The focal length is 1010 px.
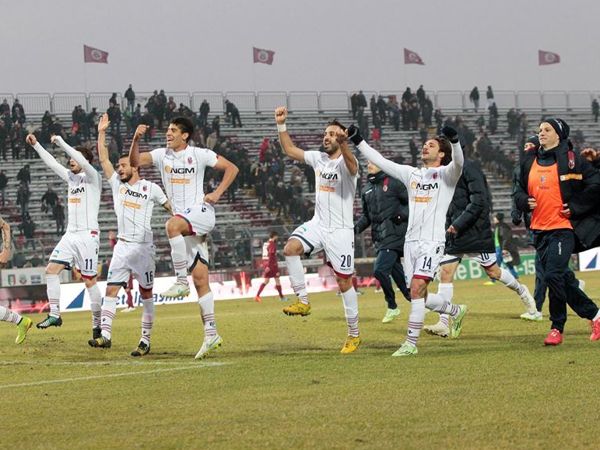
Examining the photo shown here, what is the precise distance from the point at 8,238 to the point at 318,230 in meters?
5.44

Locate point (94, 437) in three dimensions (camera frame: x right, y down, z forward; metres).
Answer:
(-1.37, 1.41, 6.77)

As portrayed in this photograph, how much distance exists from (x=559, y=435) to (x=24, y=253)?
82.3ft

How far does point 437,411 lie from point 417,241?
14.4ft

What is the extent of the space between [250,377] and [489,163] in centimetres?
4009

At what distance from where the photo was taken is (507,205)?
150 feet

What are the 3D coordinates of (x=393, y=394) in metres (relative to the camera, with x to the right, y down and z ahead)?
(0.75, 1.36, 8.17)

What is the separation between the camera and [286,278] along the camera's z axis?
33.1 metres

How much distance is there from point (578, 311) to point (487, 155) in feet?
122

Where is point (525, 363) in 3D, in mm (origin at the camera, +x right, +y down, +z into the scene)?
(2203, 1356, 9875)

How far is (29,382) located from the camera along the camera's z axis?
10285 millimetres

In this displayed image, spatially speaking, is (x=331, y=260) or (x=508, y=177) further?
(x=508, y=177)

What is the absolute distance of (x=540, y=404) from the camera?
7377 mm

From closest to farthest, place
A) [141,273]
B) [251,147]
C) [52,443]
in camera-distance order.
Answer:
[52,443] < [141,273] < [251,147]

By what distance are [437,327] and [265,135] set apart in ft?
116

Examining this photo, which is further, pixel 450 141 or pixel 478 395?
pixel 450 141

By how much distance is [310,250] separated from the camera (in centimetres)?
1173

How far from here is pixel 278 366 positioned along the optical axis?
35.0ft

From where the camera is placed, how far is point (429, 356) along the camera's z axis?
432 inches

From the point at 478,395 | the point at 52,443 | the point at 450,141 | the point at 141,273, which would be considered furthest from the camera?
the point at 141,273

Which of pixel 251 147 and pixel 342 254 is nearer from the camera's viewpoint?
pixel 342 254

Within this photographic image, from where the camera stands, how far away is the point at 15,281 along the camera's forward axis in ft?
94.9

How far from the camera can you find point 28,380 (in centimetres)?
1053
